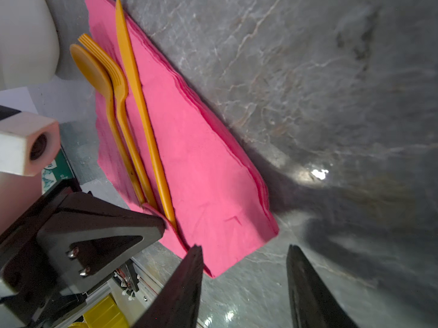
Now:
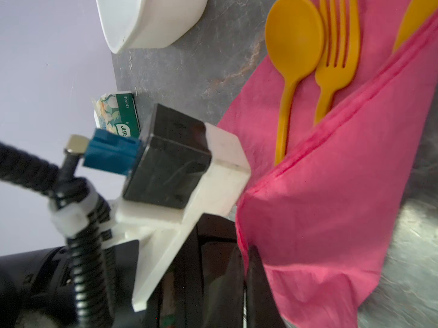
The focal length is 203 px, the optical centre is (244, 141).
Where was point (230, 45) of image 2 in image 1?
[81, 73]
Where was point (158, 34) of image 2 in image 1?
[23, 74]
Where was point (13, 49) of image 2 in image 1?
out of view
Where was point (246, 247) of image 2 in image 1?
moved
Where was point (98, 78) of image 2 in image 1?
hidden
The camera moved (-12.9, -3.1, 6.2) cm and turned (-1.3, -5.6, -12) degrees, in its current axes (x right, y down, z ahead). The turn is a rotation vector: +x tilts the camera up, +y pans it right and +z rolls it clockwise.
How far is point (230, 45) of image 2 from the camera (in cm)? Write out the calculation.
Match in image 1: (81, 73)
Lens distortion: small, but non-square pixels can throw off triangulation
Depth ≈ 18.1 cm
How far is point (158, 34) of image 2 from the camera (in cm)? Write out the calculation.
Match in image 1: (23, 74)
Lens distortion: small, but non-square pixels can throw off triangulation
Depth ≈ 19.7 cm
